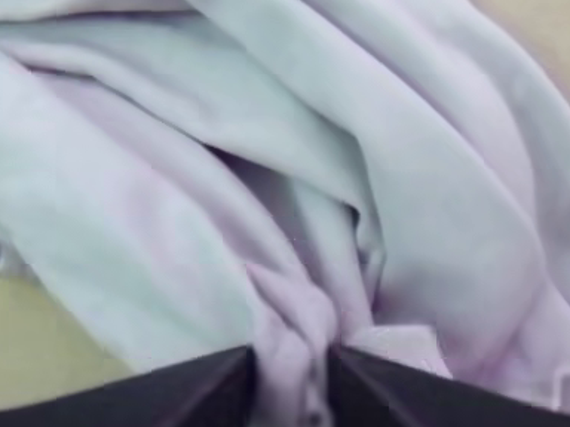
For this image, is the spot at pixel (475,240) less than 78 mm away from the camera? Yes or no? no
How distant is the spot at pixel (8,266) from the spot at pixel (140,113)? Use millimeters. Answer in a sentence. The direct distance between the spot at pixel (140,113) and the spot at pixel (8,266) works out to 114 mm.
what is distance of the spot at pixel (331,94) to the camera
Use millimeters. Answer in a sentence. The depth of the spot at pixel (331,94) is 137 mm.
Depth to the spot at pixel (389,171), please. Use millimeters. Answer in a sentence. The camera is separated from the spot at pixel (389,171) by 129 mm.
How far into the scene is the spot at pixel (287,177), counting from the camera? Use millimeters. Answer in a sentence. The depth at the spot at pixel (287,177) is 150 mm.
